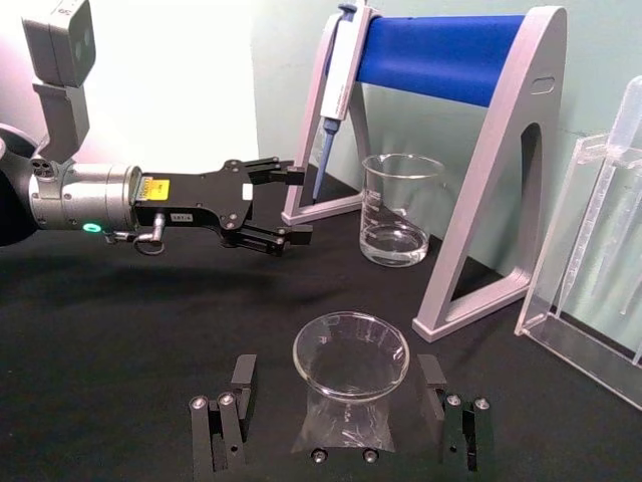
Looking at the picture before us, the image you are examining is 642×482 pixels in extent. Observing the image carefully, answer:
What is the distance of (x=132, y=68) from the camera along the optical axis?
2.841 feet

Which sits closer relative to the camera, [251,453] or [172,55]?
[251,453]

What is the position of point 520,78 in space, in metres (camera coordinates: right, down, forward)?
(0.146, -0.118, 0.284)

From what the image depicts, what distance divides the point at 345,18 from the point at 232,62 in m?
0.61

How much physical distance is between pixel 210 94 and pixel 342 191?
48.8 cm

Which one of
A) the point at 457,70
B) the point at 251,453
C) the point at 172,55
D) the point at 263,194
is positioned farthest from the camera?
the point at 172,55

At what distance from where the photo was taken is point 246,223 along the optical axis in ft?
1.08

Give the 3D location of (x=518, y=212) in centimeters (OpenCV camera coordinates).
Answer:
(22.0, -3.2, 43.4)

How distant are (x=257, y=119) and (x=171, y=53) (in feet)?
0.82

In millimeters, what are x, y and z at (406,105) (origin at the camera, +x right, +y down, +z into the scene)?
(122, -187, 545)

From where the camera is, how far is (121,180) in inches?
12.52

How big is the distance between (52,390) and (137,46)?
30.89 inches

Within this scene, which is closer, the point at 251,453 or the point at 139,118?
the point at 251,453

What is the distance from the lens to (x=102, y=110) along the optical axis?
88.0 centimetres

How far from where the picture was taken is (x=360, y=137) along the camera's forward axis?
577 millimetres

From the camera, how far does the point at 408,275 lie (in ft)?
1.52

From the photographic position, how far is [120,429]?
0.28 meters

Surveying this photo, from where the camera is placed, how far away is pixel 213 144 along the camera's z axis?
3.357ft

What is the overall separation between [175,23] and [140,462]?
888mm

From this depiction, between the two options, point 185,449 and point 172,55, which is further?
point 172,55

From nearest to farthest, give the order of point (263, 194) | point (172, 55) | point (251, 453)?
point (251, 453), point (263, 194), point (172, 55)

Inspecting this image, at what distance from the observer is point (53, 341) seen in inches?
14.16

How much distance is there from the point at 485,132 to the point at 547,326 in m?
0.20
